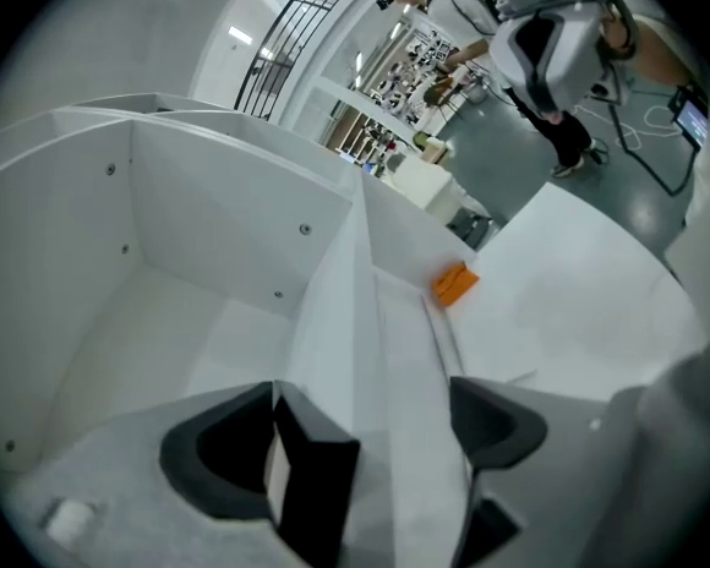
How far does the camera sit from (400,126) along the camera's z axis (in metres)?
2.715

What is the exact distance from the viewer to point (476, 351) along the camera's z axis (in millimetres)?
461

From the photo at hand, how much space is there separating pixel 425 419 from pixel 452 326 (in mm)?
330

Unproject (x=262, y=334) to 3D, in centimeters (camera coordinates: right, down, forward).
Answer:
(-16.0, 8.7, 29.4)

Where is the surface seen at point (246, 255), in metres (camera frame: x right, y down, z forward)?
(-0.159, -0.044, 0.249)

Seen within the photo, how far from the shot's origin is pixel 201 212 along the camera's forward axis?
0.199 meters

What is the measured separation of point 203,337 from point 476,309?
67.6 centimetres

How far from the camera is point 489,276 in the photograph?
1.688ft

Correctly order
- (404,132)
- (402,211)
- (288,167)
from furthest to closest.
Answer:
1. (404,132)
2. (402,211)
3. (288,167)

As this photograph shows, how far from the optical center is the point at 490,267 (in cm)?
52.0

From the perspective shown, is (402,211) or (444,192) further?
(444,192)

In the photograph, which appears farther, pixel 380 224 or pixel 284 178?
pixel 380 224

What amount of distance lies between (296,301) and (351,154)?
18.597 ft

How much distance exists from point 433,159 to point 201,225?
1634 millimetres

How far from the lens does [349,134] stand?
427.4 centimetres

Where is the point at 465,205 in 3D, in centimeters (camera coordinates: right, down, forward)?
(71.5, -51.9, 106.0)

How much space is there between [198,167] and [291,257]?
16.8 cm

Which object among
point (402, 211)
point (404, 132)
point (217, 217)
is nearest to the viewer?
point (217, 217)

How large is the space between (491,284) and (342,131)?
559.6 centimetres

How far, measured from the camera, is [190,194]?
0.180m

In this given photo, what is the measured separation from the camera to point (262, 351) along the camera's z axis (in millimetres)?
275

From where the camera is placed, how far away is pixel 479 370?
0.431 metres

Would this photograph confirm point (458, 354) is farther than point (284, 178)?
Yes
